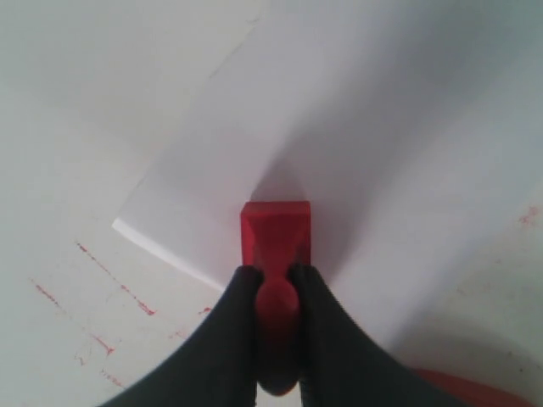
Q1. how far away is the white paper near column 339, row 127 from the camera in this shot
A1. 5.0 inches

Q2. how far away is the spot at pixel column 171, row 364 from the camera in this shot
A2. 2.8 inches

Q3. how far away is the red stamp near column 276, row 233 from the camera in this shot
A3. 4.5 inches

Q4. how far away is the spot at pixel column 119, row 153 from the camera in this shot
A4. 5.2 inches

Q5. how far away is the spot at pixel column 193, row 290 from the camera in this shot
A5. 5.5 inches

